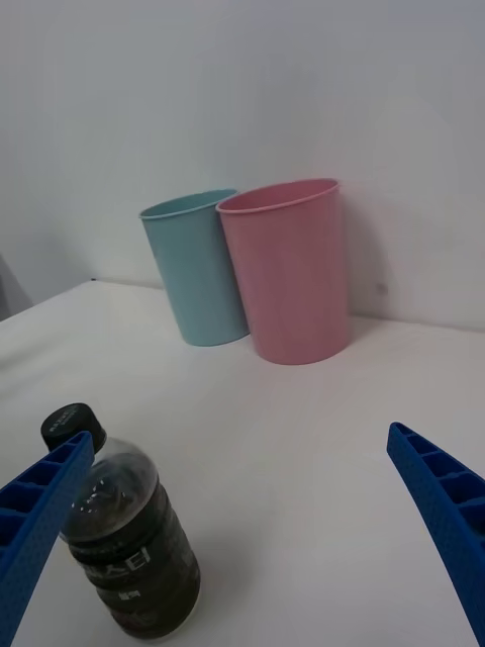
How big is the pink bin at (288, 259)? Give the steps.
True size ≈ 26.4 cm
Edges: (274, 185), (322, 358)
Apparent size = √((322 - 274)² + (358 - 185)²) = 180 px
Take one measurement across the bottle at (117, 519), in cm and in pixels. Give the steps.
True size ≈ 6.6 cm
Edges: (67, 542), (167, 497)
Apparent size = √((167 - 67)² + (542 - 497)²) = 110 px
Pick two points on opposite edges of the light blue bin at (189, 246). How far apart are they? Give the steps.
True size ≈ 25.9 cm
Edges: (187, 196), (200, 344)
Apparent size = √((200 - 187)² + (344 - 196)²) = 149 px
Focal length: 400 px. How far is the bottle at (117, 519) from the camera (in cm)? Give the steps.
Distance from the camera = focal length · true size / apparent size = 400 · 6.6 / 110 = 24.0 cm
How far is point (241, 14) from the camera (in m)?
0.53
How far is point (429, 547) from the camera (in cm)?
29.8
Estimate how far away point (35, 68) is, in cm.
86.0
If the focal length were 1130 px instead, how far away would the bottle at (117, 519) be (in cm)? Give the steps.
Distance from the camera = focal length · true size / apparent size = 1130 · 6.6 / 110 = 67.8 cm
